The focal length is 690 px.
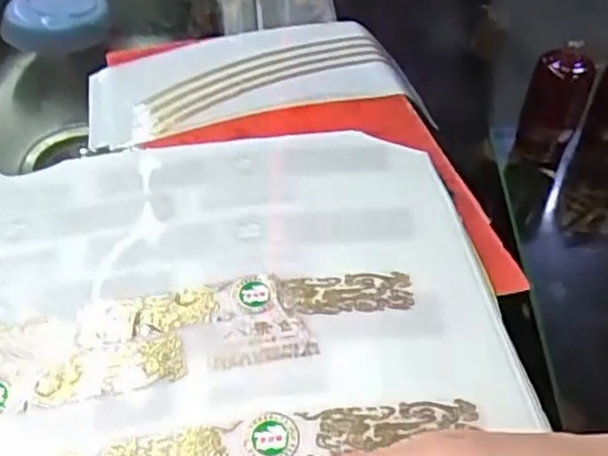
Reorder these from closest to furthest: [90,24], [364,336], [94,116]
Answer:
[364,336], [94,116], [90,24]

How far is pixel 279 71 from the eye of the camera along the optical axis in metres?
0.553

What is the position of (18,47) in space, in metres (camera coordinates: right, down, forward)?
(-0.281, -0.177, 0.666)

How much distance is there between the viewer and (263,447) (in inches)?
12.35

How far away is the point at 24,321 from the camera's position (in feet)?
1.186

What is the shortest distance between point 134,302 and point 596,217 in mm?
897

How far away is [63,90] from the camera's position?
71.0 centimetres

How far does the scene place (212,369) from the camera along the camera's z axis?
0.342 m

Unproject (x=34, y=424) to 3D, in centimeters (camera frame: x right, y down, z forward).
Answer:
(-12.7, 9.3, 32.3)

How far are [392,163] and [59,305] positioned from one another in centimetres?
22.6

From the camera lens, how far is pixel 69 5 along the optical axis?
2.256 feet

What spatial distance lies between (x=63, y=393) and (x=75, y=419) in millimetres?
17

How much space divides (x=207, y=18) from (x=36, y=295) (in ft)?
1.484

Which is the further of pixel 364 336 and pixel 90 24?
pixel 90 24

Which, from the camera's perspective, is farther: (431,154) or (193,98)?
(193,98)

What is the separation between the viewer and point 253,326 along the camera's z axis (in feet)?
1.178

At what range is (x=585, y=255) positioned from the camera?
3.284 feet

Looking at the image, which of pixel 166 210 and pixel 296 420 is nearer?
pixel 296 420

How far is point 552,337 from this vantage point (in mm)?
879

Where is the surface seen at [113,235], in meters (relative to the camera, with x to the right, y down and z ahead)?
(-0.112, 0.004, 0.403)

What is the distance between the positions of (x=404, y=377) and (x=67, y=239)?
8.39 inches

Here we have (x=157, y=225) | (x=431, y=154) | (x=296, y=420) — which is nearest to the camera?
(x=296, y=420)

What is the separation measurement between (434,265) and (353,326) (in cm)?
6.1
